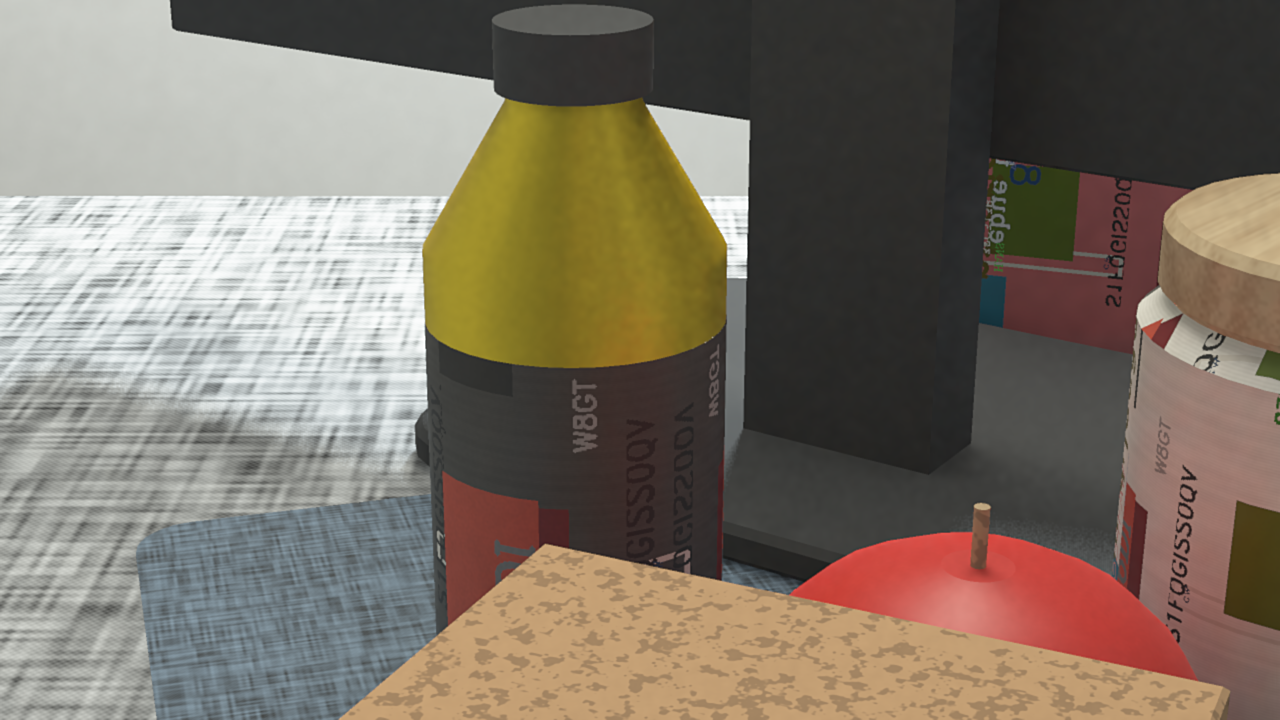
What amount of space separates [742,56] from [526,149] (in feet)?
0.588

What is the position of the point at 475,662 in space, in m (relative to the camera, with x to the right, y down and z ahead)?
(-0.020, 0.036, 0.239)

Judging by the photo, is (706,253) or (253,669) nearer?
(706,253)

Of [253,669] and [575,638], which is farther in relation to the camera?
[253,669]

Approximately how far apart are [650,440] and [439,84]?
316.4cm

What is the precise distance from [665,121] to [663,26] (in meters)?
3.018

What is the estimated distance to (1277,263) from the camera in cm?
32.8

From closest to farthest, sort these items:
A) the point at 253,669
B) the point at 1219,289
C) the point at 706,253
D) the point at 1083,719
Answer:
the point at 1083,719 → the point at 1219,289 → the point at 706,253 → the point at 253,669

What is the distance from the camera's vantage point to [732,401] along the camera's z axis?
0.552m

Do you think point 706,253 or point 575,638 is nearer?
point 575,638

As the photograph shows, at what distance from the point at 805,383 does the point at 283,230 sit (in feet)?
0.952

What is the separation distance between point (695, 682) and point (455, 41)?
1.245 feet

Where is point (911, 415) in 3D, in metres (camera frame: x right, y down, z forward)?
(0.069, 0.014, 0.503)

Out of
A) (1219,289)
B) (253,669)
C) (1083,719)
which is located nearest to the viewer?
(1083,719)

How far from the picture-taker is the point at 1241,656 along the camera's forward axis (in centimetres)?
34.6

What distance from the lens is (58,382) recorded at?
1.953ft

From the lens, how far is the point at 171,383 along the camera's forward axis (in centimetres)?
59.5

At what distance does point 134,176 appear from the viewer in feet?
11.407

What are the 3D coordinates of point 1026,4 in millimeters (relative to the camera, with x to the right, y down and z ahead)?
(94, -86, 482)

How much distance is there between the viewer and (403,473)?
0.533 m

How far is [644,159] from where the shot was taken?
367 mm

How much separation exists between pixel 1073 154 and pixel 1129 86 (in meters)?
0.022

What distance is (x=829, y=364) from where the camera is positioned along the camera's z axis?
51.2 cm
